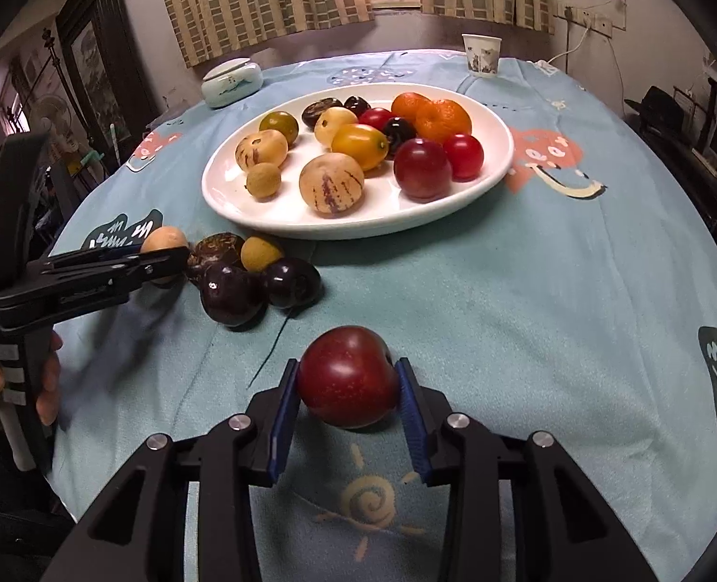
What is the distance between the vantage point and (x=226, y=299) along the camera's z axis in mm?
135

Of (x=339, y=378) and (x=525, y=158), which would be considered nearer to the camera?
(x=339, y=378)

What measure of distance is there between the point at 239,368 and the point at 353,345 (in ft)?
0.22

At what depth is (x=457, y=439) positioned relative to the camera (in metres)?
0.07

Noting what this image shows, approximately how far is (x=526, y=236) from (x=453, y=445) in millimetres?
141

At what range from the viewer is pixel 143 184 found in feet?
1.01

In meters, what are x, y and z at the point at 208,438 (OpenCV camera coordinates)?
(-0.041, 0.040, 0.065)

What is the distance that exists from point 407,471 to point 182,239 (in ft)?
0.65

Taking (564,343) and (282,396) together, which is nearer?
(282,396)

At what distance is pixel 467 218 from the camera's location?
0.17 m

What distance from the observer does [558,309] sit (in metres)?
0.13

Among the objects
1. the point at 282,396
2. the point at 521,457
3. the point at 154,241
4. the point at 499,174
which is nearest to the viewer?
the point at 521,457

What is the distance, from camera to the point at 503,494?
85mm

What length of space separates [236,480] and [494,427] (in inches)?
3.92

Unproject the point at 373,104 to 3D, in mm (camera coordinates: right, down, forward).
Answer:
(18, -206, 275)

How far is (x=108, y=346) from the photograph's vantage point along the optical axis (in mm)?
155

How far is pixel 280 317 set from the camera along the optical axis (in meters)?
0.15
